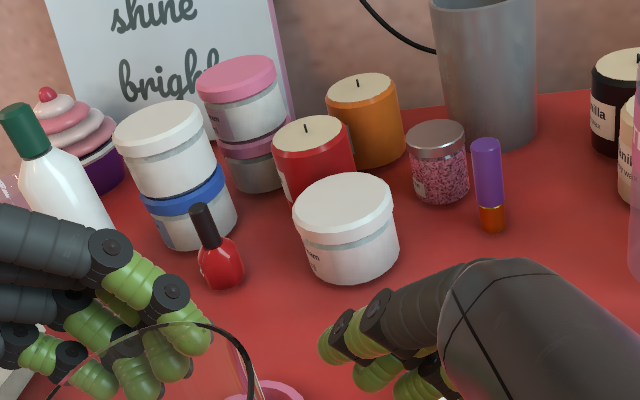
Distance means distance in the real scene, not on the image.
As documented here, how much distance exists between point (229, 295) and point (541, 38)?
410 millimetres

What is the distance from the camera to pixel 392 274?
0.43m

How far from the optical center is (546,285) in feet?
0.39

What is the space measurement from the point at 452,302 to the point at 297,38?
0.58m

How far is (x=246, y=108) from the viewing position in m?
0.51

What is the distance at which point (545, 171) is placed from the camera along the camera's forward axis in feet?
1.60

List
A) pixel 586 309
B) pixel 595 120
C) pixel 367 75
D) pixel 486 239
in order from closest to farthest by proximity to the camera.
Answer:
1. pixel 586 309
2. pixel 486 239
3. pixel 595 120
4. pixel 367 75

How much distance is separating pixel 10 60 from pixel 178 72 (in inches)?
11.02

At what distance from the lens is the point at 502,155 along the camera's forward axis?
522 millimetres

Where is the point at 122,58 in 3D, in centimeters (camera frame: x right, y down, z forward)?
(-21.8, -15.6, 66.8)

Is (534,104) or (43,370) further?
(534,104)

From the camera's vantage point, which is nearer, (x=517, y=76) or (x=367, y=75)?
(x=517, y=76)

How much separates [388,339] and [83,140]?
0.52m

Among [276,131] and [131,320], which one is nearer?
[131,320]

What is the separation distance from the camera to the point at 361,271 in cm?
42.0

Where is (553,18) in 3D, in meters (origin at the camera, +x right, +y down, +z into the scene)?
(0.232, -0.181, 0.601)

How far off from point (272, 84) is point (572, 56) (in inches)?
12.48

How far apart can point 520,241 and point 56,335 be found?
0.35 metres

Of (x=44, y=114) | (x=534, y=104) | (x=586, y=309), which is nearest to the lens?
(x=586, y=309)

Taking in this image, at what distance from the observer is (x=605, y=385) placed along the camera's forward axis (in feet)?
0.29

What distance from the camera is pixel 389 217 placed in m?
0.41

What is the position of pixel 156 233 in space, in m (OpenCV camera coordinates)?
(-0.149, 0.031, 0.552)

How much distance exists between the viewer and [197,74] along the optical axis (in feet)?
2.13
